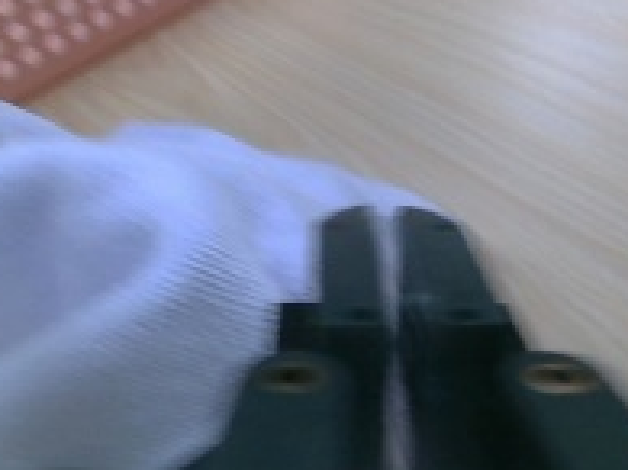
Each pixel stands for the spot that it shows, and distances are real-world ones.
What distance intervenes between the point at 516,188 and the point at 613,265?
0.169 ft

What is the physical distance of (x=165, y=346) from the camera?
0.122m

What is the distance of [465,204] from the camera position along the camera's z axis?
0.278 m

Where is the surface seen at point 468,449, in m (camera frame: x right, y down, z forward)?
(0.018, 0.025, 0.083)

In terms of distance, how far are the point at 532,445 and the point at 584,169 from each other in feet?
0.775

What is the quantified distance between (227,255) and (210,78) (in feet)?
0.864

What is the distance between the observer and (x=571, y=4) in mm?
361

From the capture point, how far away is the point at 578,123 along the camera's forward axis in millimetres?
298

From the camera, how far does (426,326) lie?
0.082m

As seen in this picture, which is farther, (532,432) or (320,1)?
(320,1)

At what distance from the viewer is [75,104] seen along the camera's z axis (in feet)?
1.263

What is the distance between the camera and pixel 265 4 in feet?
1.387

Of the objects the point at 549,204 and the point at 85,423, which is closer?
the point at 85,423

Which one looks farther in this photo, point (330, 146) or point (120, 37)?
point (120, 37)

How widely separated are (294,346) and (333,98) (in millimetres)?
271

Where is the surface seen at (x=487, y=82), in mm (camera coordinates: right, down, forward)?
(82, -73, 329)

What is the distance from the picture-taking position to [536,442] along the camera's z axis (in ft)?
0.211
